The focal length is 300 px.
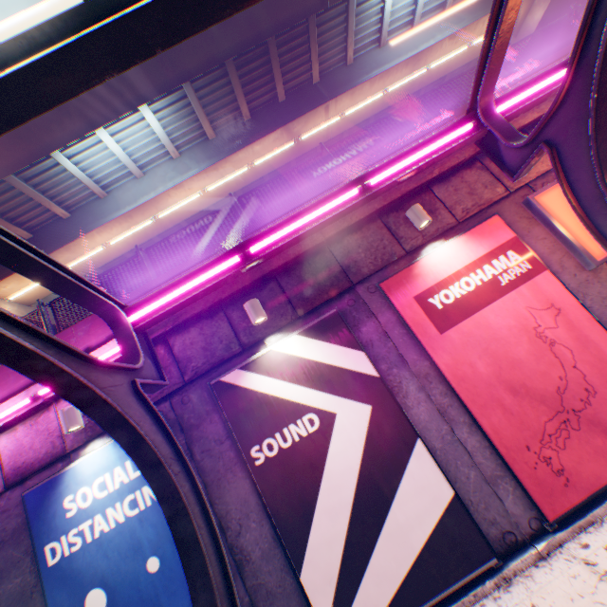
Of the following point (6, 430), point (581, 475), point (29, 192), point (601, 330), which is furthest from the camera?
point (29, 192)

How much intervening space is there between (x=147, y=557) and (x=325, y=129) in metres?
16.1

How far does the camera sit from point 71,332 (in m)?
6.18

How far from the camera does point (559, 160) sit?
179 inches

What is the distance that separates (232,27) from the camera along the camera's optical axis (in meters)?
9.14

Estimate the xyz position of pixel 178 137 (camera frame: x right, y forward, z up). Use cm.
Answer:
(-529, 1287, 702)

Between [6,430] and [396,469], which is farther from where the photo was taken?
[6,430]

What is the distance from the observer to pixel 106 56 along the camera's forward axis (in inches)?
94.7

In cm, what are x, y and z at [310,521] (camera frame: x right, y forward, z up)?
(11, 466, -334)

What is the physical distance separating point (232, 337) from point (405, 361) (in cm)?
317

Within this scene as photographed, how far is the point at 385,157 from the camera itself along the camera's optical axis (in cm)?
657

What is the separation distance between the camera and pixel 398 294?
5523mm

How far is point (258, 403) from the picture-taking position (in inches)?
206

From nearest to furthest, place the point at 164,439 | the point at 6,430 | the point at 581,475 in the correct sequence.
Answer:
the point at 164,439, the point at 581,475, the point at 6,430

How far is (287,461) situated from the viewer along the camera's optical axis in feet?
16.2

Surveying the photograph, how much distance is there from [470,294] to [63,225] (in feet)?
50.7

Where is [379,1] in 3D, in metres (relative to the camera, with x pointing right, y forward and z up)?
(3.12, 12.38, 12.32)

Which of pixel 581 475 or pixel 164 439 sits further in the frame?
pixel 581 475

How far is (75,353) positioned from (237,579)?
418 centimetres

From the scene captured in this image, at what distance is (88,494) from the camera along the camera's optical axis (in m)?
5.11

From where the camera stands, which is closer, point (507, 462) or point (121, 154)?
point (507, 462)

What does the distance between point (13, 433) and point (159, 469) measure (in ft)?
13.4

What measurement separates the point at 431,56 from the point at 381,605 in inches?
752
